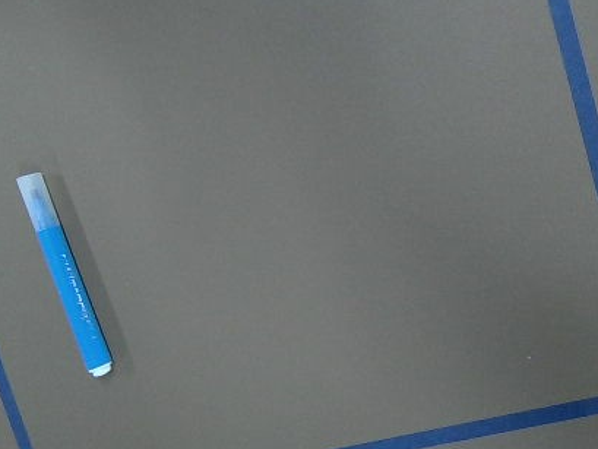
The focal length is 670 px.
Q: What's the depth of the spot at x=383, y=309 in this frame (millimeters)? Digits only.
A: 388
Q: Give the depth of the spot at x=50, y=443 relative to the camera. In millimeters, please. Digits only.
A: 454
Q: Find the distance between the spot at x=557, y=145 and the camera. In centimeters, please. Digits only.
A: 35.6
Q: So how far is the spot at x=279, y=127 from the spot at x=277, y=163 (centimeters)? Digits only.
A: 2.0
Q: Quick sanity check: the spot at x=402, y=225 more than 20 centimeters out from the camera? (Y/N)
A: Y
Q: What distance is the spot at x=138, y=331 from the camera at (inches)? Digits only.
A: 16.9
